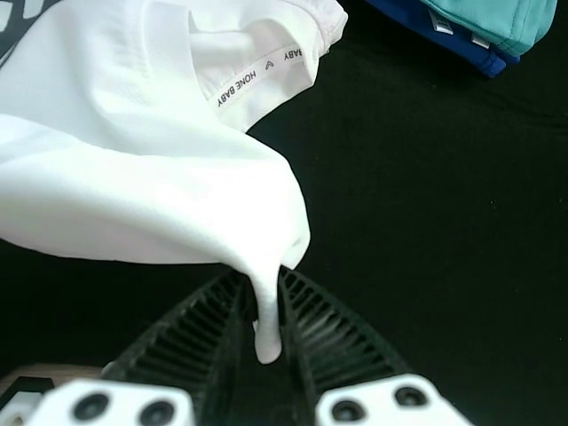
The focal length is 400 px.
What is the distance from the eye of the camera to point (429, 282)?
0.27 metres

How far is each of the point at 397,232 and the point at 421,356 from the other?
0.08 m

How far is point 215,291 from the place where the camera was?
11.6 centimetres

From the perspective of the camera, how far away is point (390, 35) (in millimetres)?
262

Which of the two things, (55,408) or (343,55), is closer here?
(55,408)

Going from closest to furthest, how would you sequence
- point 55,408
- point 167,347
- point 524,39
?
1. point 55,408
2. point 167,347
3. point 524,39

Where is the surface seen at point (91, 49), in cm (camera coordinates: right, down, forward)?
(-7.8, -6.3, 15.4)

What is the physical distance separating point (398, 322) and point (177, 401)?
0.690 ft

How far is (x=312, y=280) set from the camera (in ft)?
0.78

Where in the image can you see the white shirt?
[116, 177]

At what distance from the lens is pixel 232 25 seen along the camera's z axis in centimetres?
20.3

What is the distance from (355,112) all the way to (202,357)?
19.2 centimetres

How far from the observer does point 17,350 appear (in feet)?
0.61

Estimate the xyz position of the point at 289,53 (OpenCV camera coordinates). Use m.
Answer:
(-0.002, -0.085, 0.214)

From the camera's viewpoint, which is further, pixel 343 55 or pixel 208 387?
pixel 343 55

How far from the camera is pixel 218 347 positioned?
9.6 centimetres

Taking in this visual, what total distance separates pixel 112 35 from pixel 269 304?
120 millimetres

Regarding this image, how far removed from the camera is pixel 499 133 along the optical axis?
0.30 meters

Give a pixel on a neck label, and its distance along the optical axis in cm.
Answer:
(258,74), 21.4 cm
